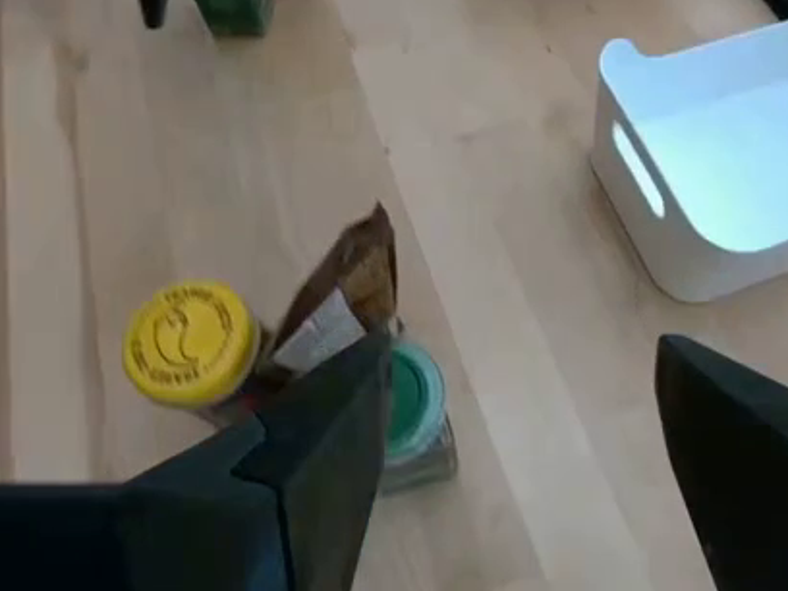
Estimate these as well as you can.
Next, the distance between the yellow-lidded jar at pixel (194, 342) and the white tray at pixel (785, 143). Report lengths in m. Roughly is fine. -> It comes to 0.36 m.
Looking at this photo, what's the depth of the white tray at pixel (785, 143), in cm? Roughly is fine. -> Close to 39 cm.
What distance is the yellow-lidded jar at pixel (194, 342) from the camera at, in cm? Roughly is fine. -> Estimated at 23 cm.
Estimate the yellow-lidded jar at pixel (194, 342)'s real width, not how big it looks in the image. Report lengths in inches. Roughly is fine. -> Approximately 2 in.
